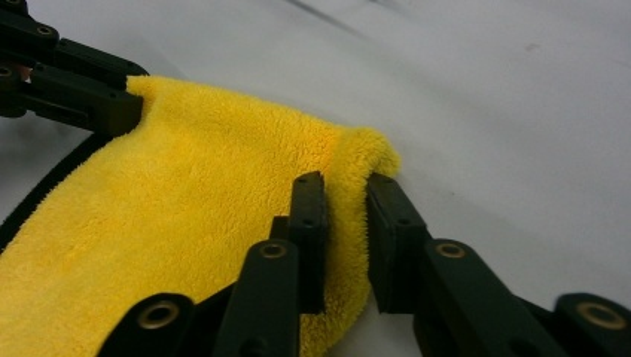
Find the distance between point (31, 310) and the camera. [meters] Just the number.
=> 0.107
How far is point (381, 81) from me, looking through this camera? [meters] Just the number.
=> 0.142
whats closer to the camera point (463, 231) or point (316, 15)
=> point (463, 231)
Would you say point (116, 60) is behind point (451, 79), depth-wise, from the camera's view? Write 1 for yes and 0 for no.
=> 1
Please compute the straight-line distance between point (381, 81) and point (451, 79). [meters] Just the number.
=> 0.029
